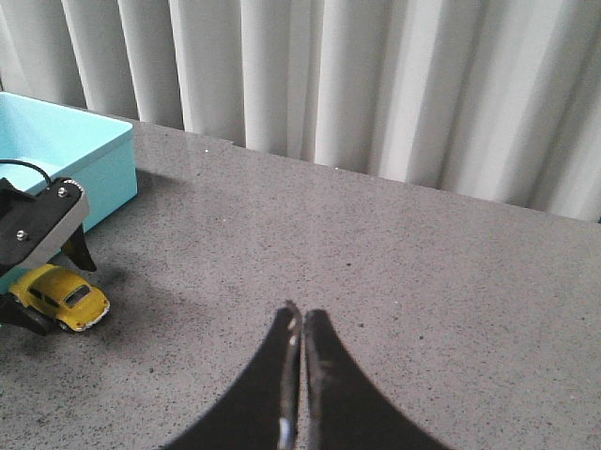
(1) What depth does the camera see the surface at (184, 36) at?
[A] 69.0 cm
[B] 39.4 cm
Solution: A
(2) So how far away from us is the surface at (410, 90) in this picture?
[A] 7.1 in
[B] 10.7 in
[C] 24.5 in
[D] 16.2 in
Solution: C
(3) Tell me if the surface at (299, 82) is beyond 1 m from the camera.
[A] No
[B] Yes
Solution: A
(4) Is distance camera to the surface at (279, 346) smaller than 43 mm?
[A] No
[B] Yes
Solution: A
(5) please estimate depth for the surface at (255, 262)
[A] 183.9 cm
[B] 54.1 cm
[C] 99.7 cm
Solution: B
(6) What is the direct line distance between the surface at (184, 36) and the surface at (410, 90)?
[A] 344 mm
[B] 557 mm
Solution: A
